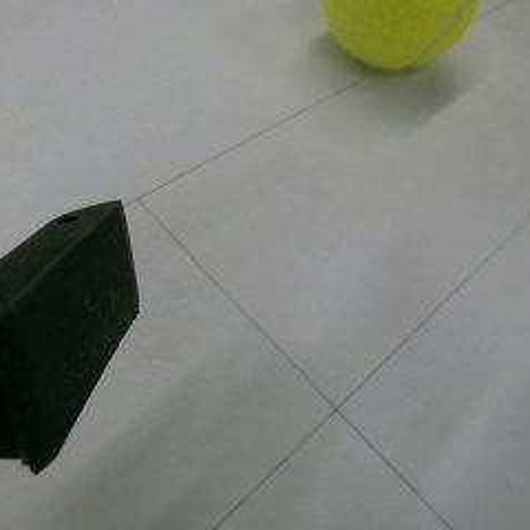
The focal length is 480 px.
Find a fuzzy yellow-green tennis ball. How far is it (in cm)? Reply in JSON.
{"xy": [396, 34], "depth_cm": 18.0}
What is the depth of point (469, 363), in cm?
13.9
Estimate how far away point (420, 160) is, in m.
0.185
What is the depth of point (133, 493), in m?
0.108
